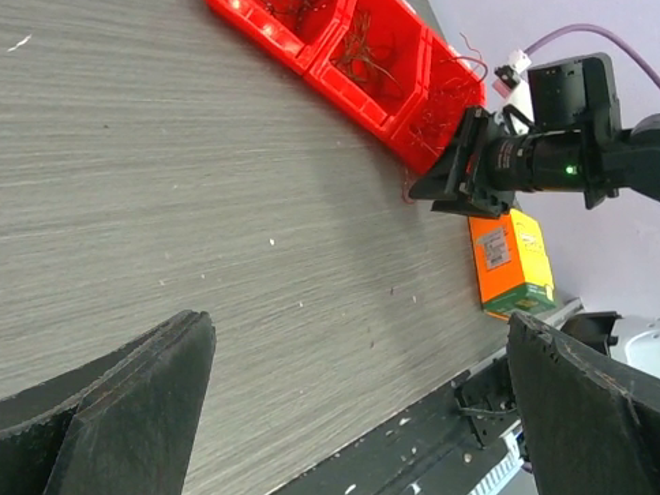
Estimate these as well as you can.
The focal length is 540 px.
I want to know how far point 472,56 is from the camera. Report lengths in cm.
92 centimetres.

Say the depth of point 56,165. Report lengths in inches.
15 inches.

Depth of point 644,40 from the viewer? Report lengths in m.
0.74 metres.

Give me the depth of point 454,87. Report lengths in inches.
29 inches.

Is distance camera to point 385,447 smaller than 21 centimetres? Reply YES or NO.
NO.

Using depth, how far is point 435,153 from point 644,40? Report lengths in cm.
37 centimetres.

